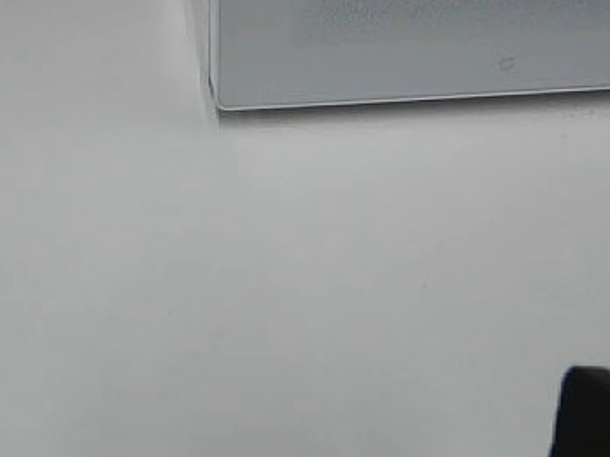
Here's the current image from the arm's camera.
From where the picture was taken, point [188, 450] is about 38.8 cm away.
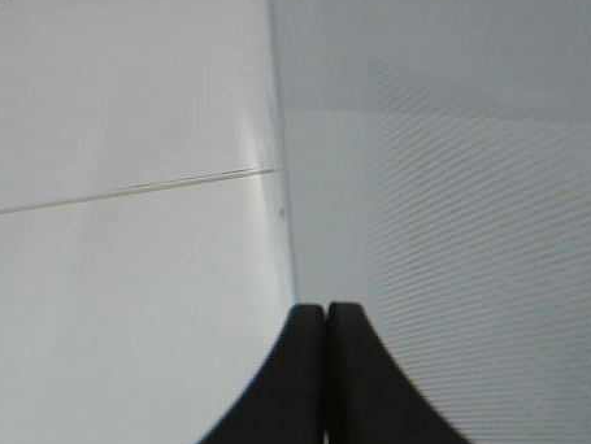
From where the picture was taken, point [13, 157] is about 55.4 cm away.
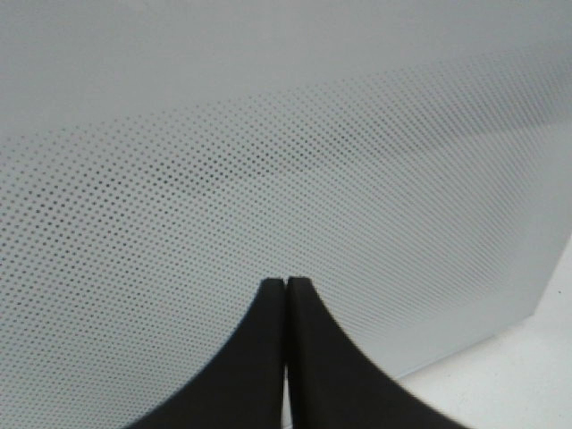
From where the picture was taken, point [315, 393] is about 6.7 cm away.
